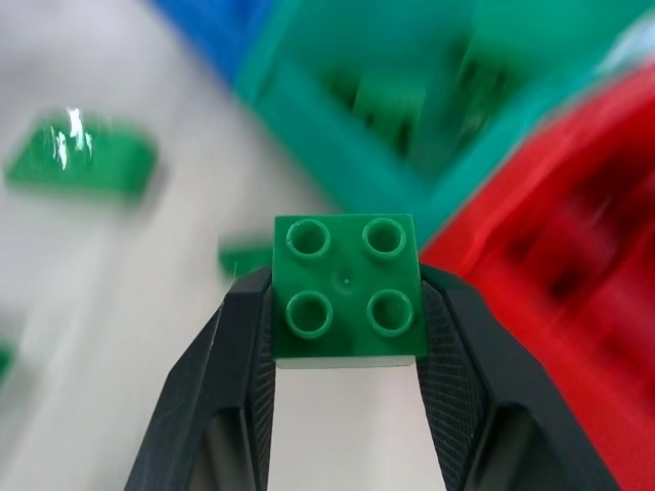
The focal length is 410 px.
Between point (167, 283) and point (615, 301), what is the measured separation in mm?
177

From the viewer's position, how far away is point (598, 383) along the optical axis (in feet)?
0.403

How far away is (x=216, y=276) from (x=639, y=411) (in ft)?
0.521

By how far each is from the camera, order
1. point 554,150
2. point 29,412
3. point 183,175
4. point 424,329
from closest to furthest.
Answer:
1. point 424,329
2. point 554,150
3. point 29,412
4. point 183,175

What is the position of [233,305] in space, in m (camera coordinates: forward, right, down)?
(0.076, -0.017, 0.011)

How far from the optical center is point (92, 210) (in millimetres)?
202

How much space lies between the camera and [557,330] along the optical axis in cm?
13.0

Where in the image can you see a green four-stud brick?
[348,289]

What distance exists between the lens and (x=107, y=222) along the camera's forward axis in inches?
7.80

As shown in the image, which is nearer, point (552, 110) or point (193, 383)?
point (193, 383)

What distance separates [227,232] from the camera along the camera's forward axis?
0.195 meters

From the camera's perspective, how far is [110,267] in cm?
18.5

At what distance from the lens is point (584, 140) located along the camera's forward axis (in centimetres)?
12.1

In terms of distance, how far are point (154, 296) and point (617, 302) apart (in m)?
0.182

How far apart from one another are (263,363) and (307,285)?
2.3cm

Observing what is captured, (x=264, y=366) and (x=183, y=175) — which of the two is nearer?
(x=264, y=366)

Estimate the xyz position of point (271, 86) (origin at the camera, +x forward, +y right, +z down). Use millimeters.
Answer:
(177, -22, -70)

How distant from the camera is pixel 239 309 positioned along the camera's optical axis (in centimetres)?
7.5
